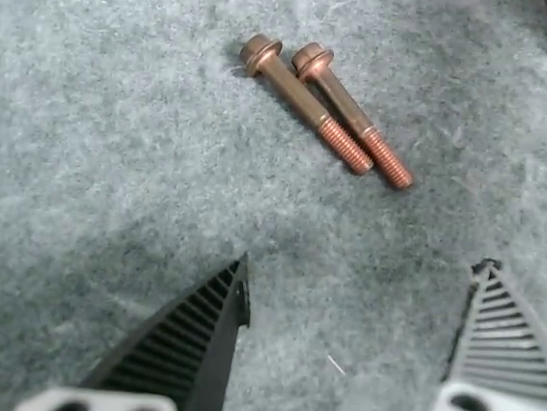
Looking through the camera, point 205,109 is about 190 millimetres away.
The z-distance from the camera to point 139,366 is 88 millimetres.
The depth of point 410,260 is 181 millimetres.
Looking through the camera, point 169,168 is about 178 millimetres away.
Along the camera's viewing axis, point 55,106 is 179 millimetres out.
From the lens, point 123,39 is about 195 millimetres away.
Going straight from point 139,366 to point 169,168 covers 103 millimetres.
